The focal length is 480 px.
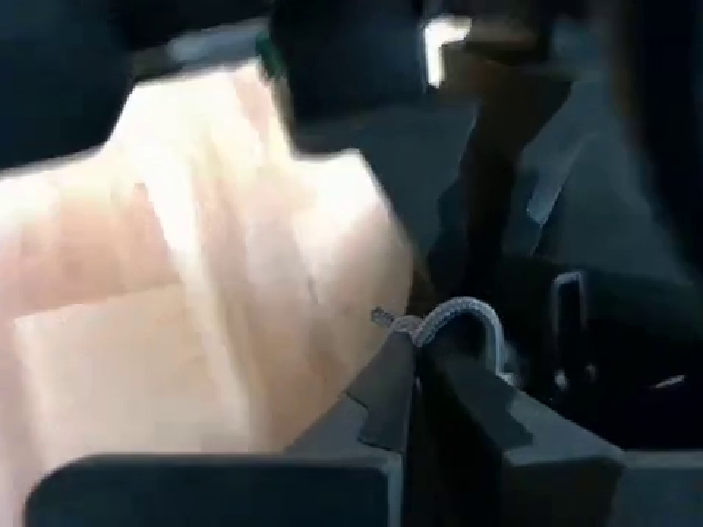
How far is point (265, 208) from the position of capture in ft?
0.578

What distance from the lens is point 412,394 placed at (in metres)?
0.077

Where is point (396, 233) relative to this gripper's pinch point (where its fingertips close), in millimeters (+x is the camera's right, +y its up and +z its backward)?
(5, 32, -95)

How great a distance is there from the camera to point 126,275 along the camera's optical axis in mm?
139

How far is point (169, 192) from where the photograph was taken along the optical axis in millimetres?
158

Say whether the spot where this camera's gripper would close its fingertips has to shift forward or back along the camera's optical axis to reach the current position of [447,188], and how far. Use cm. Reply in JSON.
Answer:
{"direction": "back", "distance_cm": 2.3}

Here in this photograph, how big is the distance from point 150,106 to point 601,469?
175 millimetres

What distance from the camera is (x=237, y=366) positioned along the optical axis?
0.145 metres

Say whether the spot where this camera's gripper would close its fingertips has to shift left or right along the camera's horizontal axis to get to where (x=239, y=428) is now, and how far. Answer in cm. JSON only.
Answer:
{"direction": "left", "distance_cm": 4.6}

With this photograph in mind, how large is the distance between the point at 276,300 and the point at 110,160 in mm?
69

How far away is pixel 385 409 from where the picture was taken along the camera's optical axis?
68mm

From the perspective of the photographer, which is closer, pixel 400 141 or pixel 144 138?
pixel 400 141

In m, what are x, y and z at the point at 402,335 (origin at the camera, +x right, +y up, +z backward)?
(0.011, -0.016, -0.103)

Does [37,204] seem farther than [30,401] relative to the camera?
Yes

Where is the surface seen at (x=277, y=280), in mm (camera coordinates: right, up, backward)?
(-25, -6, -165)

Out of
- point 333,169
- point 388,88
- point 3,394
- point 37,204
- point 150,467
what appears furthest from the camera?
point 333,169

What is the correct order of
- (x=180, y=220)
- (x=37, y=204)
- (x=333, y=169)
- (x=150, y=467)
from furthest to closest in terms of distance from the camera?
1. (x=333, y=169)
2. (x=180, y=220)
3. (x=37, y=204)
4. (x=150, y=467)

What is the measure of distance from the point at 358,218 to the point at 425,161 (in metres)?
0.117

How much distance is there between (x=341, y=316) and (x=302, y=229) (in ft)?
0.121

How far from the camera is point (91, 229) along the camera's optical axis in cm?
14.0

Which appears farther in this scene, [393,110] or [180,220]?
[180,220]

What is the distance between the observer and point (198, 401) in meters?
0.134

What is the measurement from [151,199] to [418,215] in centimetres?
10.1

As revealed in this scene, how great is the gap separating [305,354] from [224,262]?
4.0 centimetres

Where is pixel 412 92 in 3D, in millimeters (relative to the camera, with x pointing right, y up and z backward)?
(9, 25, -70)

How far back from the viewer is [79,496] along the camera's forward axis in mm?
36

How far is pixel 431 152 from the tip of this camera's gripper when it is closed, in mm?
47
